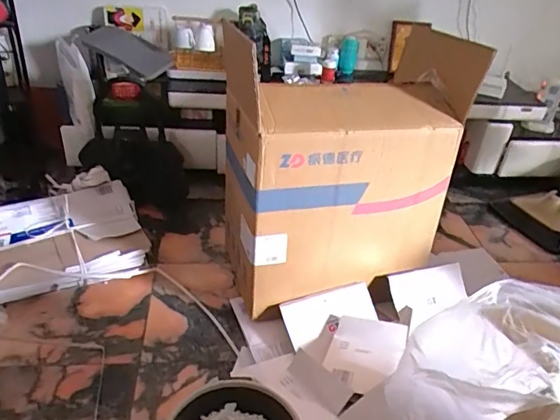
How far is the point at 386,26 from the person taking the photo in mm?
2023

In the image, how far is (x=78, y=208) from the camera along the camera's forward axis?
1450mm

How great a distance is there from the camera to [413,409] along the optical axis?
25.23 inches

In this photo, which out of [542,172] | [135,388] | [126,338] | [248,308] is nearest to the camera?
[135,388]

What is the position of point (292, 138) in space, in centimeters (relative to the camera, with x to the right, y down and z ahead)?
(2.7, -16.2, 105.7)

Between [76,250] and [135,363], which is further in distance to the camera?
[76,250]

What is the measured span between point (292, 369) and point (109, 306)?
1.801 feet

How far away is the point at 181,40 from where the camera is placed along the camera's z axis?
177.7 cm

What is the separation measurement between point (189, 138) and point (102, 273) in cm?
61.4

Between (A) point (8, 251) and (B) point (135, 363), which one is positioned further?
(A) point (8, 251)

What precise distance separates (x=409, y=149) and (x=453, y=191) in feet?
2.862

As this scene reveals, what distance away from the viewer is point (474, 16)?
2.025 m

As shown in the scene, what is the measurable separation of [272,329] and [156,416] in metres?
0.367

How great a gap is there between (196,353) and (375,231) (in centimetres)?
57.0

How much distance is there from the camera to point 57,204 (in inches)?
56.69

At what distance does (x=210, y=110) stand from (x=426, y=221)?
87.4cm

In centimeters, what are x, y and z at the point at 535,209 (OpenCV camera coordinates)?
(99.3, -0.1, 181.9)

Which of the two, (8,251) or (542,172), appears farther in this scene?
(542,172)

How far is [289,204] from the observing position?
1142mm

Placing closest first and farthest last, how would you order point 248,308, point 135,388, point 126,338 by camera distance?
point 135,388
point 126,338
point 248,308

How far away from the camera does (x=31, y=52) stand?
164.3 centimetres

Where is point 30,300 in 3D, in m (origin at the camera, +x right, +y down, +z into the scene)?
(-0.676, 0.245, 1.269)

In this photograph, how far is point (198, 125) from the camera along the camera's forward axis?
1.736 m
